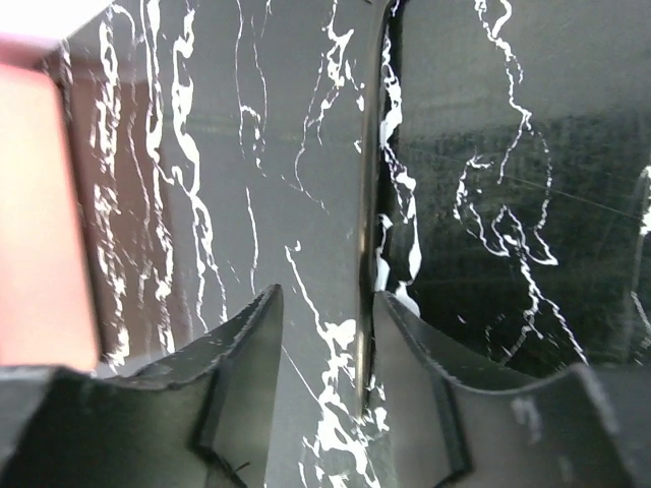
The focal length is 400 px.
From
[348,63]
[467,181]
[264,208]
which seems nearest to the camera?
[467,181]

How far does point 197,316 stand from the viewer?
25.1 centimetres

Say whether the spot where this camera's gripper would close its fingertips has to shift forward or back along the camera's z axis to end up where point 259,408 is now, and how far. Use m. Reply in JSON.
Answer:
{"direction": "back", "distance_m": 0.042}

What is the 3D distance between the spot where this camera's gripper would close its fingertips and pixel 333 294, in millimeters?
22

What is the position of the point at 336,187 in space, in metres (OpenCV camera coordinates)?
(0.003, -0.025, 0.161)

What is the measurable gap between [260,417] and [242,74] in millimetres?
156

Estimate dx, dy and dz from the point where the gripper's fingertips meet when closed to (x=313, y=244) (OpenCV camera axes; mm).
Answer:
(-5, -21, 25)

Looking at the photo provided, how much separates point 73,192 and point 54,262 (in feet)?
0.225

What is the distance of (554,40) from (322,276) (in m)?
0.115

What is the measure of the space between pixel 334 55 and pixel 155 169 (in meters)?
0.164

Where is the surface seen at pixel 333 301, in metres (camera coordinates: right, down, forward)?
(0.002, 0.023, 0.171)

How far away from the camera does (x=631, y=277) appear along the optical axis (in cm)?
10.0

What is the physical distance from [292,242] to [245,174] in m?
0.046

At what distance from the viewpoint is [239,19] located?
0.188 metres

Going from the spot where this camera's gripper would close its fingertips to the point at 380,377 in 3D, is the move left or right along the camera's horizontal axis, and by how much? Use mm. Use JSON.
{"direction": "right", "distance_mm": 22}

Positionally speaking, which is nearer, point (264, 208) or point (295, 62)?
point (295, 62)

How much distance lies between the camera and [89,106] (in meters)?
0.331

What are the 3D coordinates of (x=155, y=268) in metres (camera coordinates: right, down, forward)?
(-0.125, 0.015, 0.285)

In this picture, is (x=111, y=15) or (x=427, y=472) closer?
(x=427, y=472)

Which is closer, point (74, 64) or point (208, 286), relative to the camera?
point (208, 286)

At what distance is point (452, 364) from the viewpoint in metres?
0.080

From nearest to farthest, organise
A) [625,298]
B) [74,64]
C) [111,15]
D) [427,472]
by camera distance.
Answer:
[427,472] < [625,298] < [111,15] < [74,64]

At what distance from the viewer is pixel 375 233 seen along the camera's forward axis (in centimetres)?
15.1

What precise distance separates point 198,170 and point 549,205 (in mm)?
184

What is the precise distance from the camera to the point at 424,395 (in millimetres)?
70

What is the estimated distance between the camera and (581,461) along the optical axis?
0.107 feet

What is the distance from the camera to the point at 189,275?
25.1cm
